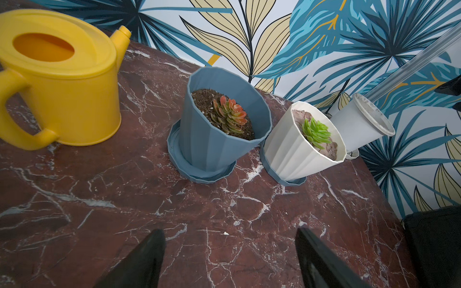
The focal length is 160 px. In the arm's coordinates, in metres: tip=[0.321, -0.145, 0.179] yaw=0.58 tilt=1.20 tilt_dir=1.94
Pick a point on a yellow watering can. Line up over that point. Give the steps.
Yellow watering can: at (68, 85)
Going straight down, the gripper lands at: (169, 260)
Offset right in the picture ≈ -0.147 m
Offset up in the picture ≈ 0.122 m
Picture right, in the arm's axes = (cos(yaw), sin(yaw)) = (cos(0.58), sin(0.58)) = (0.836, 0.548)
Picture up, in the arm's axes = (-sin(yaw), cos(yaw)) = (-0.548, 0.836)
Move = offset right · picture right + offset up · picture up = -0.147 · (0.836, 0.548) + 0.122 · (-0.548, 0.836) = (-0.190, 0.021) m
New position = tip + move = (0.321, -0.145) + (-0.190, 0.021) = (0.131, -0.124) m
Length of the move = √((-0.190)² + 0.021²) = 0.191 m
Already lined up (within 0.02 m)? 0.191 ≥ 0.02, so no
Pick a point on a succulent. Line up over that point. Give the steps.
Succulent: at (228, 114)
Going straight down, the gripper lands at: (169, 260)
Offset right in the picture ≈ 0.026 m
Offset up in the picture ≈ 0.164 m
Picture right, in the arm's axes = (cos(yaw), sin(yaw)) = (cos(0.58), sin(0.58)) = (0.836, 0.548)
Picture up, in the arm's axes = (-sin(yaw), cos(yaw)) = (-0.548, 0.836)
Move = offset right · picture right + offset up · picture up = 0.026 · (0.836, 0.548) + 0.164 · (-0.548, 0.836) = (-0.068, 0.151) m
New position = tip + move = (0.321, -0.145) + (-0.068, 0.151) = (0.253, 0.006) m
Length of the move = √((-0.068)² + 0.151²) = 0.166 m
Already lined up (within 0.02 m)? 0.166 ≥ 0.02, so no
